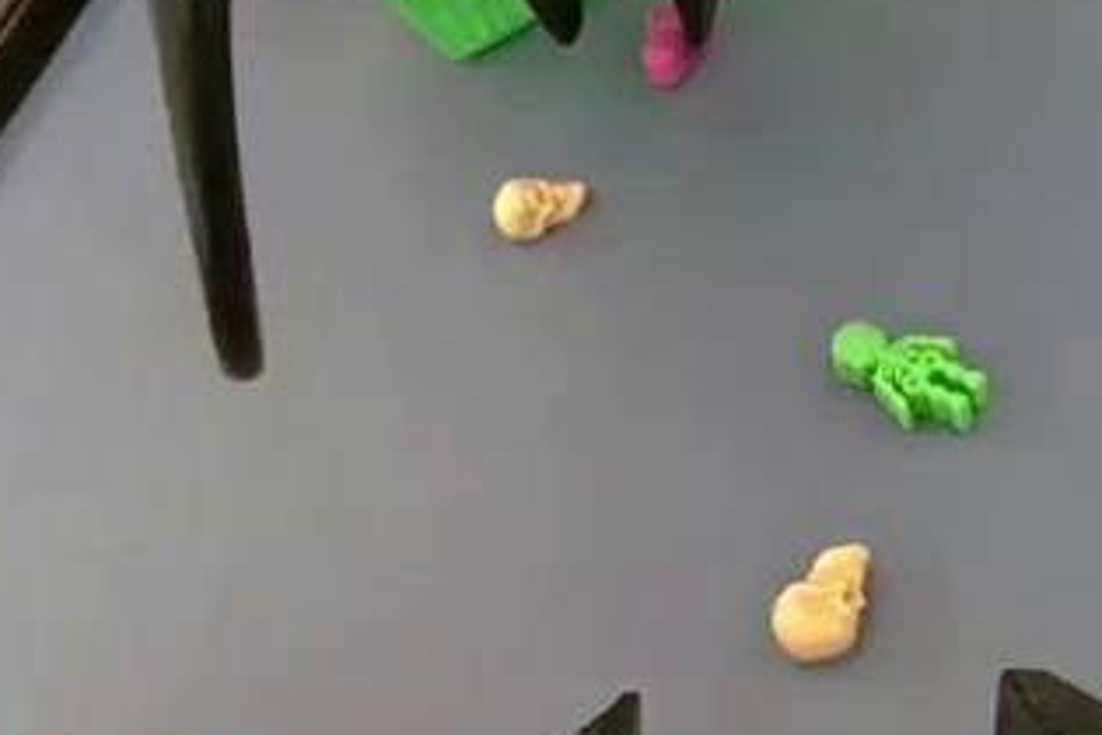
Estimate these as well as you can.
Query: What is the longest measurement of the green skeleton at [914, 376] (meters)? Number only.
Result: 0.033
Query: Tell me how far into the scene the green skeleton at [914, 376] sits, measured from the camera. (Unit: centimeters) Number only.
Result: 23.1
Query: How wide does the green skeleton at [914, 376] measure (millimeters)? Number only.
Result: 18
